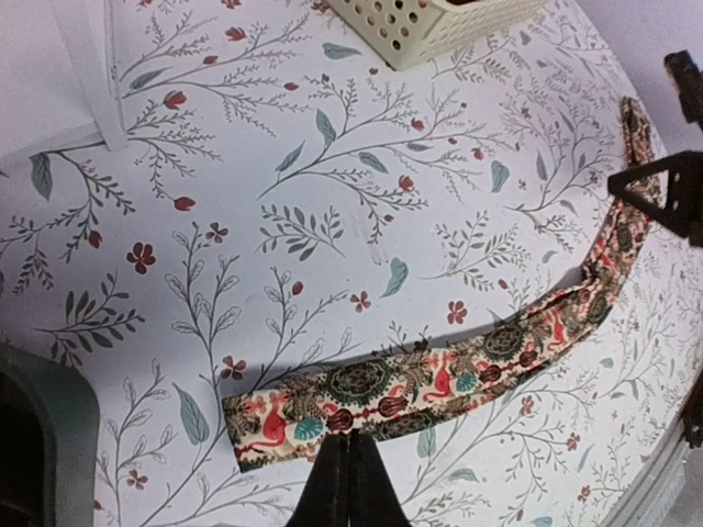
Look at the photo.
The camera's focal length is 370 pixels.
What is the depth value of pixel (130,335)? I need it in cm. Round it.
17

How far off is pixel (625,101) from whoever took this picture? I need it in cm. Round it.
41

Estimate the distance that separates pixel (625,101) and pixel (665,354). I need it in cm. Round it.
35

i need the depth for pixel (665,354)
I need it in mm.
325

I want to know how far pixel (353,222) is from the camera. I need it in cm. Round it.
23

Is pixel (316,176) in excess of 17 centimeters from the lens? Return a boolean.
True

